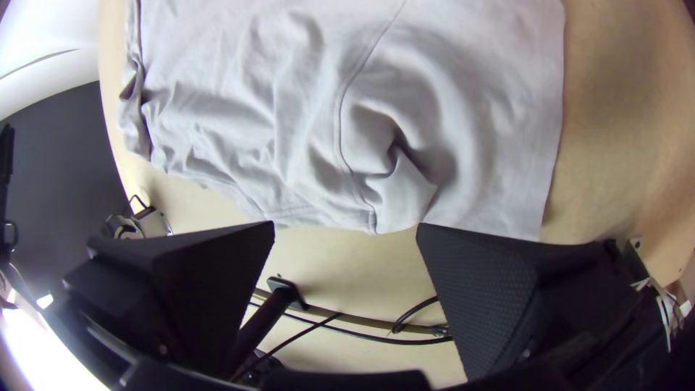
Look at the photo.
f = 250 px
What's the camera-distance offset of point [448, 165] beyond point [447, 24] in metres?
approx. 0.030 metres
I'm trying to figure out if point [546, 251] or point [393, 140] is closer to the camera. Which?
point [546, 251]
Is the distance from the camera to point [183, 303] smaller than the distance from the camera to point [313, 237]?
yes
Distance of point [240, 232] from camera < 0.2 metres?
yes
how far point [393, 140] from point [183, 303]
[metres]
approx. 0.138 metres
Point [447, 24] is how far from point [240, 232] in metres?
approx. 0.150 metres
